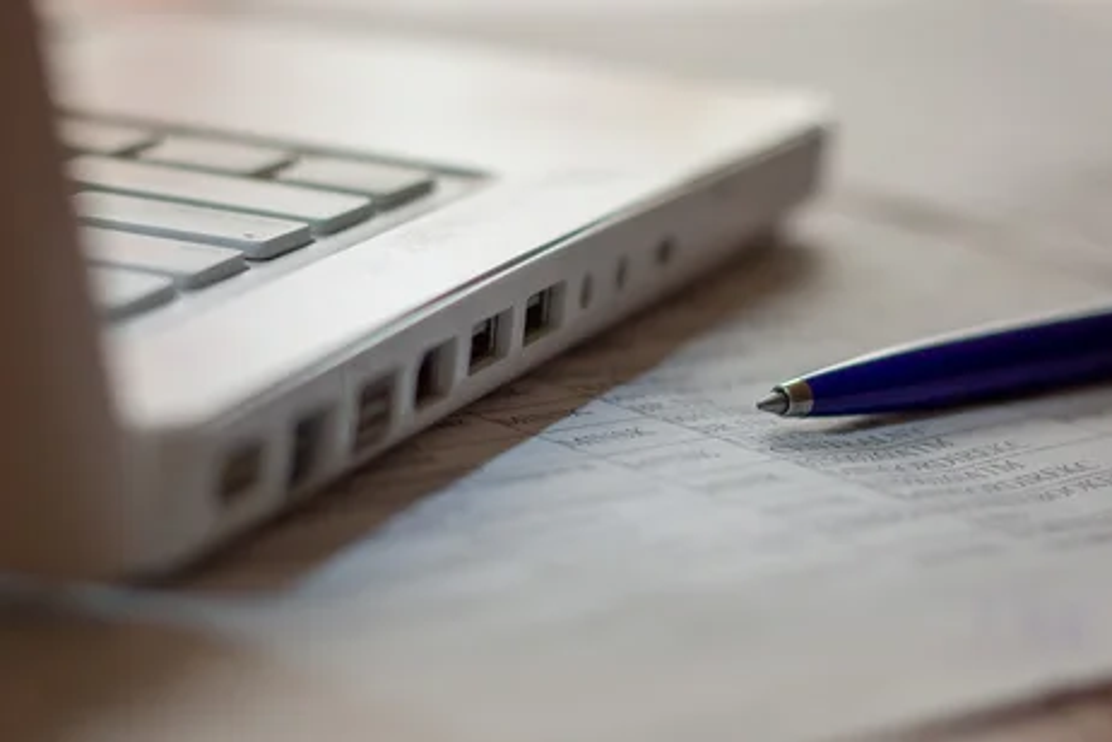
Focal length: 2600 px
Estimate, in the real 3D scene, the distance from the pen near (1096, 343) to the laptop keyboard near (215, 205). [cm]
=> 14.7
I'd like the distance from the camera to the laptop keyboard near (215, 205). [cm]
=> 39.8
